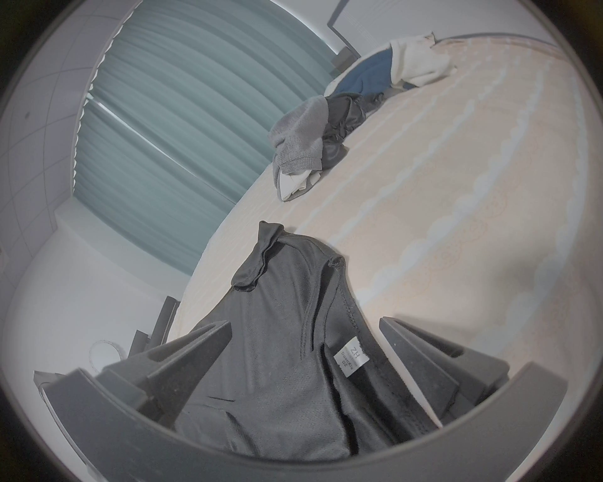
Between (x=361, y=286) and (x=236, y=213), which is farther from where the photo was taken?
(x=236, y=213)

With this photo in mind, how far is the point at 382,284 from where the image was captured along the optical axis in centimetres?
11.4

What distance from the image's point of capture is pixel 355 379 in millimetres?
83

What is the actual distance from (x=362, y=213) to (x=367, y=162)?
0.335ft

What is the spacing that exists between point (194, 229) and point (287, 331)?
6.904ft

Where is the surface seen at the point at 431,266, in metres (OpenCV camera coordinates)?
(0.088, 0.017, 0.091)

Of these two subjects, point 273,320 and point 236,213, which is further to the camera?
point 236,213

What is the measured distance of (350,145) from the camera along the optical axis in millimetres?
290

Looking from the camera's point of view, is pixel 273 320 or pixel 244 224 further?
pixel 244 224

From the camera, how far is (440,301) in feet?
0.252

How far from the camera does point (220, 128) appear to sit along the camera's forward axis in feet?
3.909

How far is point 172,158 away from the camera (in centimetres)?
125.6

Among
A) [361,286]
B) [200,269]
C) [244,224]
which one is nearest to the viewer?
[361,286]

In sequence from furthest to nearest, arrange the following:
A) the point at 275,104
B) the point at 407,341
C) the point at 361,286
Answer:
the point at 275,104 → the point at 361,286 → the point at 407,341

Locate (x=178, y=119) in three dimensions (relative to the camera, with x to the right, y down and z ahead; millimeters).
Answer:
(-1122, -1125, 1043)

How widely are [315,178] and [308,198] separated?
0.145 ft

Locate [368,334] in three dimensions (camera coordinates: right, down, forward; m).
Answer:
(0.047, 0.064, 0.099)

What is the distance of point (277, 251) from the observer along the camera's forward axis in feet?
0.842

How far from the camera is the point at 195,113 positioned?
1055 mm

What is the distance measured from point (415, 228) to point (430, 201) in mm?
30

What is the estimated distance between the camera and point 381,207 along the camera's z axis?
15.4 centimetres

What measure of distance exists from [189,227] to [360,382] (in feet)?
7.265

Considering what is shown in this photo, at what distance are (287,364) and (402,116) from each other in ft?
1.261
